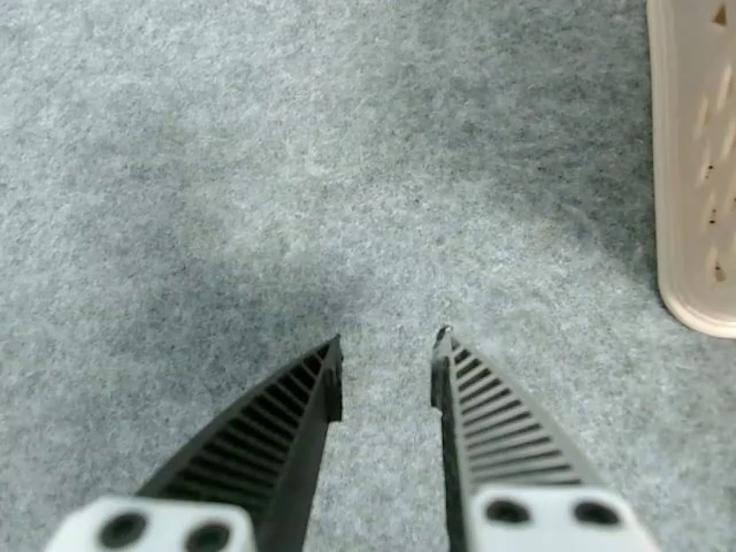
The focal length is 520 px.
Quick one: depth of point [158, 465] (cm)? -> I'd estimate 19.6 cm.
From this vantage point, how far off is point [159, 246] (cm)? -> 21.7 cm.
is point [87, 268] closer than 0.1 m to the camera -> no
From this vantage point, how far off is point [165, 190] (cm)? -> Its depth is about 22.3 cm.
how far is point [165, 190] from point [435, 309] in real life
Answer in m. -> Looks like 0.127 m.
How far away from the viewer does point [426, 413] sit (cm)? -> Approximately 18.0 cm.
